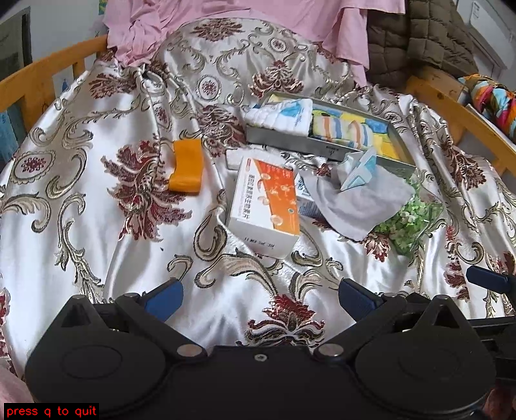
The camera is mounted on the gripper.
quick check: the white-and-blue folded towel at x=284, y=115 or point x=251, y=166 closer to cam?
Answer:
Going with point x=251, y=166.
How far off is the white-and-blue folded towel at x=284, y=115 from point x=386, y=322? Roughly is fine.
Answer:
Just about 17 in.
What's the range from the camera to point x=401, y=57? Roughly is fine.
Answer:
About 24 in.
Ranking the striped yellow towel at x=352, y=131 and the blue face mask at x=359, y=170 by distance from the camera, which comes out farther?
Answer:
The striped yellow towel.
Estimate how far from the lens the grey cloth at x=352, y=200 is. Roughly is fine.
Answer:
The grey cloth at x=352, y=200 sits about 13 in away.
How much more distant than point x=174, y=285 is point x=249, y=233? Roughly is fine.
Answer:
5 in more distance.
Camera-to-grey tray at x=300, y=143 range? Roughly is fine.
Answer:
I'd estimate 17 in.
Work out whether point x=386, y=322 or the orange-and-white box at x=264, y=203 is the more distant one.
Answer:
Looks like the orange-and-white box at x=264, y=203.
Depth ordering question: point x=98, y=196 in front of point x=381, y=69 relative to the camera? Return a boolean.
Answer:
true
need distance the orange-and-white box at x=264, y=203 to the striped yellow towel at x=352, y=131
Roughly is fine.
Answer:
~11 in
